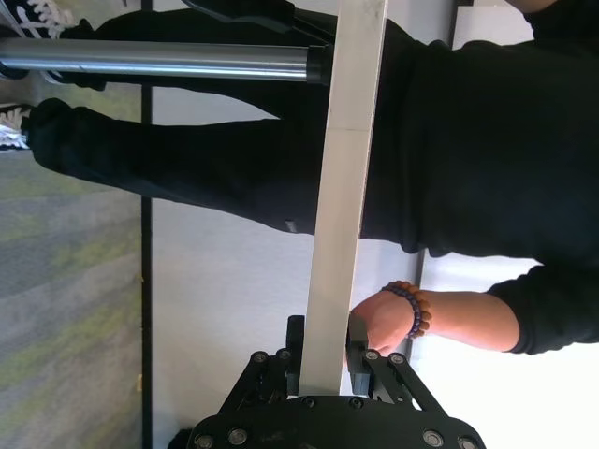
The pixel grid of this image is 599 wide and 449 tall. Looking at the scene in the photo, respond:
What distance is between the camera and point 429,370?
1231mm

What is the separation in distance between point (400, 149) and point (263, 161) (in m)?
0.221

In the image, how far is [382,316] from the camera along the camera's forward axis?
0.416 meters

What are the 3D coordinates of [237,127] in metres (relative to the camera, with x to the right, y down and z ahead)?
(-0.110, -0.176, 0.655)

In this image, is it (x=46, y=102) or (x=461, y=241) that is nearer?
(x=461, y=241)

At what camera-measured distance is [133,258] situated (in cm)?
132.1

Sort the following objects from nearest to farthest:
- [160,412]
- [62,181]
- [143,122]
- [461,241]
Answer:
[461,241]
[62,181]
[143,122]
[160,412]

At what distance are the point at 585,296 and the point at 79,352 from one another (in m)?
1.240

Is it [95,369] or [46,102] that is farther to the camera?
[95,369]

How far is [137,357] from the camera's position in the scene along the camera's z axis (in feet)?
4.599

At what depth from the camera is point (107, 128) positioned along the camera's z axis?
71.2 cm

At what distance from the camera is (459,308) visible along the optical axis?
46.2 cm

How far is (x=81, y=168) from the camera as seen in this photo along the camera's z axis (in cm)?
73.6

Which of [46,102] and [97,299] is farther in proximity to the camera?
[97,299]

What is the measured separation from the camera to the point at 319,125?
0.592 metres

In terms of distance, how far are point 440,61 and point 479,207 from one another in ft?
0.715

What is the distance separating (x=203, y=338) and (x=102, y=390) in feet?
1.188

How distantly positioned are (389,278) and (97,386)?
102.1 cm

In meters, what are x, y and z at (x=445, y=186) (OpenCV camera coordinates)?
(0.205, -0.056, 0.518)

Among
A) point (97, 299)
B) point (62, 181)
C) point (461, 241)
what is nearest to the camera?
point (461, 241)

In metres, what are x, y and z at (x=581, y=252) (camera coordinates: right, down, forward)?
(0.384, 0.035, 0.497)

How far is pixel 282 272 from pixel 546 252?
0.873m

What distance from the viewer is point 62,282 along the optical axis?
101.2 cm
